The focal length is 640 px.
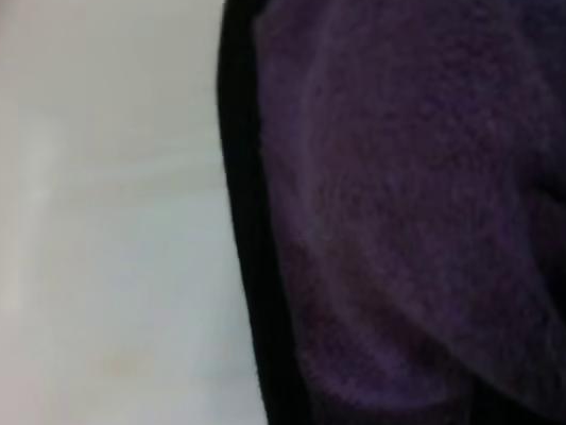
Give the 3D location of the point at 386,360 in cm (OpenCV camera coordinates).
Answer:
(1.9, 2.7, 11.9)

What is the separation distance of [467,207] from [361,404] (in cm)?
4.2

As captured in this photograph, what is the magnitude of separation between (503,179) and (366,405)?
1.91 inches

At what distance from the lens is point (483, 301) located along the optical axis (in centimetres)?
10.9

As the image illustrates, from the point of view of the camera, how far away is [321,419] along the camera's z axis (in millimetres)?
125

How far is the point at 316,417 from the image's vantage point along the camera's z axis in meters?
0.126

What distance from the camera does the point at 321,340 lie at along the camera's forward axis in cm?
12.5

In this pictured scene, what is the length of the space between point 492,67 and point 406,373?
56 millimetres

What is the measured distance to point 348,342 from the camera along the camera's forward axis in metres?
0.122

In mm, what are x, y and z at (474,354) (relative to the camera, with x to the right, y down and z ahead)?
(33, 25, 112)

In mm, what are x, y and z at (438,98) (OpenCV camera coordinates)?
(27, -20, 112)

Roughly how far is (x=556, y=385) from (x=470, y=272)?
0.024 meters

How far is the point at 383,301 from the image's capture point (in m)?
0.117

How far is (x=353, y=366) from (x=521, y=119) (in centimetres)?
5.3

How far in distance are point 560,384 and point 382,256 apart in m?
0.036

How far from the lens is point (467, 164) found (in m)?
0.109

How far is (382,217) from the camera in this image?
0.115 meters

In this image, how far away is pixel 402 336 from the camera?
0.383 ft
